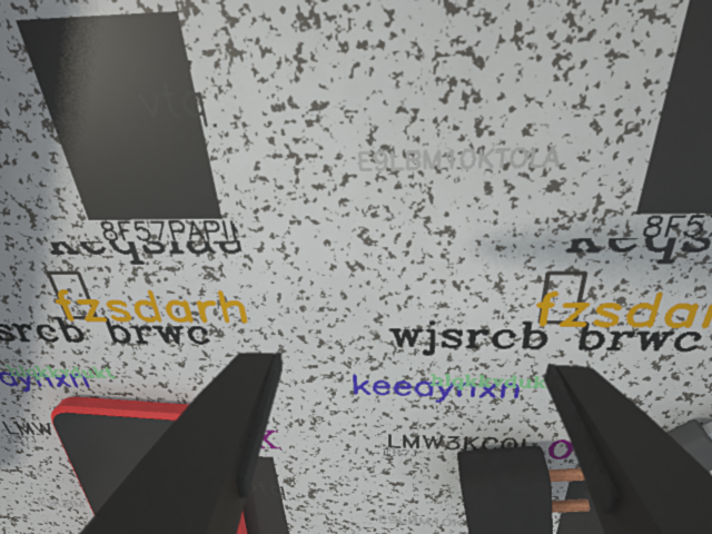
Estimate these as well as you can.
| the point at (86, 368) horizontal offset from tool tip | 4.8 inches to the left. |
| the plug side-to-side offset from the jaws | 1.7 inches to the right. |
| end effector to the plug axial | 1.4 inches. |
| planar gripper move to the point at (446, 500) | 0.9 inches to the right and 4.8 inches down. |
